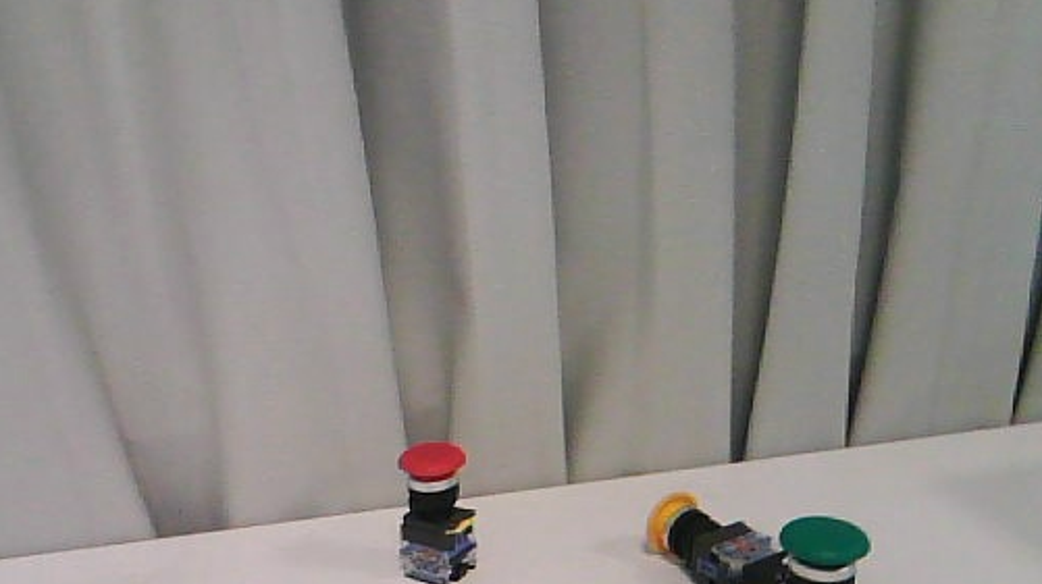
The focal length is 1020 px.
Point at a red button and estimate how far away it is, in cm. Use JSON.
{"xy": [427, 462], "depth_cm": 56.1}
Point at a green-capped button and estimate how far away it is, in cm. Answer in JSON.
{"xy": [820, 541], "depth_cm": 44.9}
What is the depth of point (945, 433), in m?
0.74
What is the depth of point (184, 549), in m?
0.64
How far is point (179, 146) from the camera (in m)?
0.57
